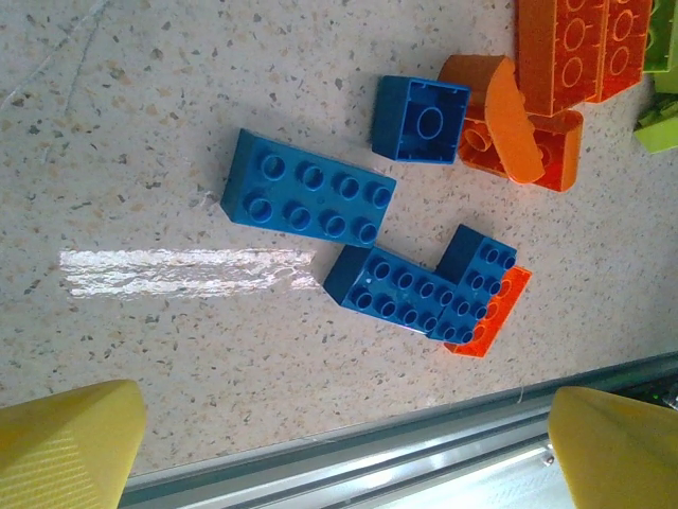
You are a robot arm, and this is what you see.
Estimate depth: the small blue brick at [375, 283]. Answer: approximately 7.5 in
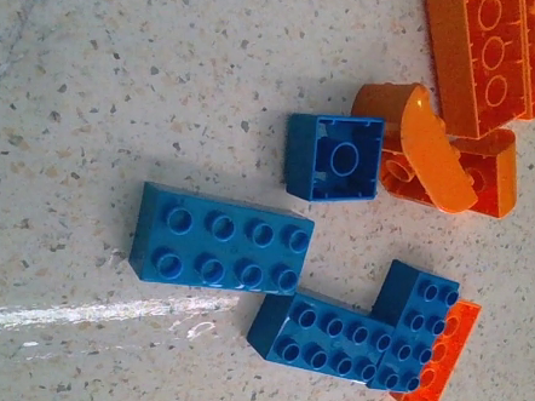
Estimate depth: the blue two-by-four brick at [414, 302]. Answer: approximately 8.9 in
